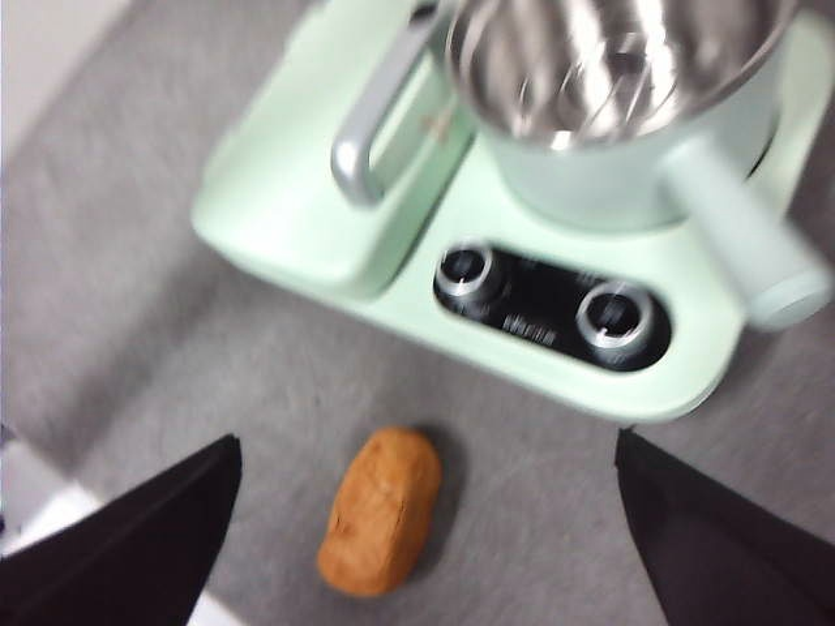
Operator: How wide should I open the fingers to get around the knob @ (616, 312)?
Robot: About 3.5 cm across.
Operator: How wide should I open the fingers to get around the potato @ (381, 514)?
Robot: About 5.5 cm across.
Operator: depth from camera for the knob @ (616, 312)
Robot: That's 28.4 cm.
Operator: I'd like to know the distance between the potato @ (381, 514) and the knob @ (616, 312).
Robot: Roughly 16.2 cm.
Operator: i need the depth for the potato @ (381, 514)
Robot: Somewhere near 31.6 cm.
